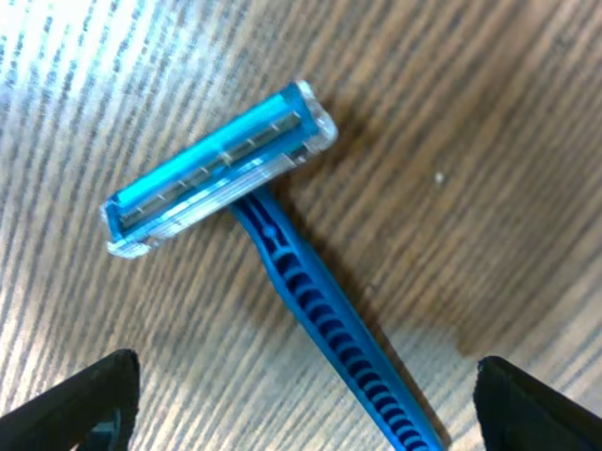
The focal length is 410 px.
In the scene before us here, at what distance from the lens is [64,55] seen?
0.247ft

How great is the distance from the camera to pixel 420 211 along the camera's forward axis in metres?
0.088

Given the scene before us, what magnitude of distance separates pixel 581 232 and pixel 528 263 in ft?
0.043

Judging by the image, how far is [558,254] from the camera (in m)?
0.092

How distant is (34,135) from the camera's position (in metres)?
0.081

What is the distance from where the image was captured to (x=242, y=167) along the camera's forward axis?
0.064 metres

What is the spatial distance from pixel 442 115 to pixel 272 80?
0.034m

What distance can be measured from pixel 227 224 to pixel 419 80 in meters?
0.049

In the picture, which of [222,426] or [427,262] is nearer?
[427,262]

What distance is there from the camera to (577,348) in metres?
0.103

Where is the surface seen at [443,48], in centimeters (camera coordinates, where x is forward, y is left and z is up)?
(7.5, -2.7, 3.3)

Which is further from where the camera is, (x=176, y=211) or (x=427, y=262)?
(x=427, y=262)

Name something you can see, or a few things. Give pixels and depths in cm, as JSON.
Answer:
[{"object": "blue disposable razor", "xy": [218, 169], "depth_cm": 6.7}]

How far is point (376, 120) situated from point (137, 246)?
50 millimetres

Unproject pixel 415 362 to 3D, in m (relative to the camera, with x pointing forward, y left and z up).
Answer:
(0.104, -0.030, -0.036)

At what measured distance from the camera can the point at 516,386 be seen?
76 millimetres

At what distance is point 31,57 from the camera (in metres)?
0.075

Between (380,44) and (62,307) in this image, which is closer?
(380,44)
